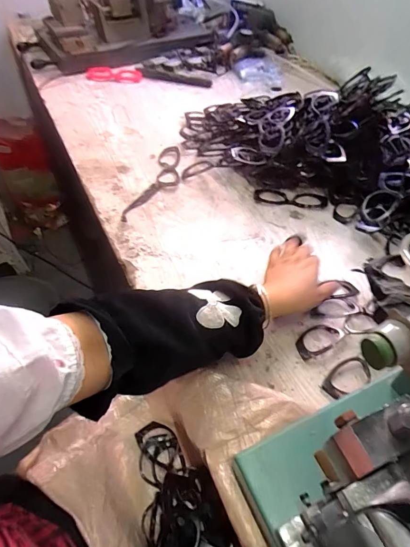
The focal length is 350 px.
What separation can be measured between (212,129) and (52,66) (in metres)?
0.531

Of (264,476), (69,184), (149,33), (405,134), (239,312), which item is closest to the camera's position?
(264,476)

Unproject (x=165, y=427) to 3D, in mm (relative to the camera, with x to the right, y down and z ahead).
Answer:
(-53, 230, 508)

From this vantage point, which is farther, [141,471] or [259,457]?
[141,471]

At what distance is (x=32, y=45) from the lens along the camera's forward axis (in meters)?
1.164

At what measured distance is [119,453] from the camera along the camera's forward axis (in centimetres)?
48.1

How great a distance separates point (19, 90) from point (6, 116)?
11.9 centimetres

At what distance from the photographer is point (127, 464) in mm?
480

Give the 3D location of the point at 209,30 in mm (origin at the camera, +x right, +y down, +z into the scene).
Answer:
(35, -831, 1336)

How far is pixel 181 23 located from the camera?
1237 mm

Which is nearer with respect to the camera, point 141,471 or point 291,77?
point 141,471

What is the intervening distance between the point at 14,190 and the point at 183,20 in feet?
3.299

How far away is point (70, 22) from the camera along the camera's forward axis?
1045mm

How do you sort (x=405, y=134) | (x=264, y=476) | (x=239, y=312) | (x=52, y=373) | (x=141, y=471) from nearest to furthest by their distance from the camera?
(x=52, y=373) < (x=264, y=476) < (x=239, y=312) < (x=141, y=471) < (x=405, y=134)

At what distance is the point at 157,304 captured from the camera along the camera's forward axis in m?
0.363

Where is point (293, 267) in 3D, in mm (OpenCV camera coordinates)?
(136, -4, 513)

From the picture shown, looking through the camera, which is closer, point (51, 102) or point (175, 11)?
point (51, 102)

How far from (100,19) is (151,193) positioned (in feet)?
2.070

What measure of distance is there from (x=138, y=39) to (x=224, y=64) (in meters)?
0.266

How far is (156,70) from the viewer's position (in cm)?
111.3

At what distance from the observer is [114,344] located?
342 mm

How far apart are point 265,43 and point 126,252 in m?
0.974

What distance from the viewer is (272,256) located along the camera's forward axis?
0.560m
